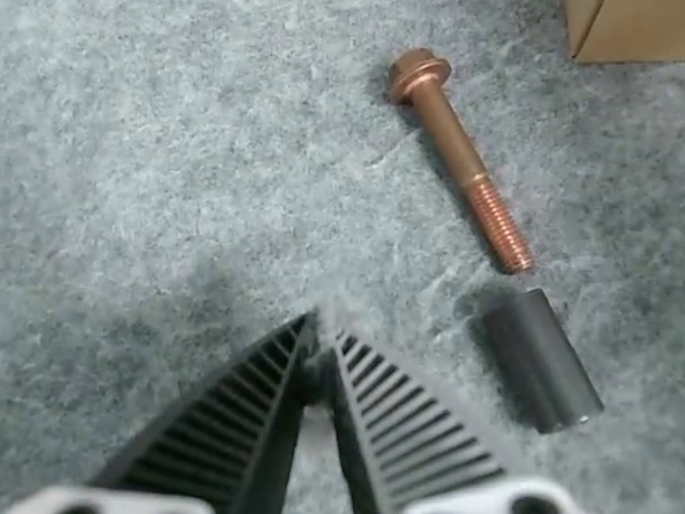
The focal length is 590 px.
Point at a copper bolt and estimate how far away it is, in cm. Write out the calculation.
Location: (460, 159)
Edge pixels: (408, 53), (497, 259)
Span in pixels = √((497 - 408)² + (259 - 53)²) = 224 px
Real span ≈ 6.7 cm
Depth = focal length × real span / span in pixels = 590 × 6.7 / 224 = 17.6 cm
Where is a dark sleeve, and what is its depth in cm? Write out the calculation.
Location: (541, 362)
Edge pixels: (507, 380), (571, 346)
Span in pixels = √((571 - 507)² + (380 - 346)²) = 72 px
Real span ≈ 1.9 cm
Depth = focal length × real span / span in pixels = 590 × 1.9 / 72 = 15.6 cm
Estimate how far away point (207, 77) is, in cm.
19.8
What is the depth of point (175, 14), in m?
0.208
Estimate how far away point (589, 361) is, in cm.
15.7
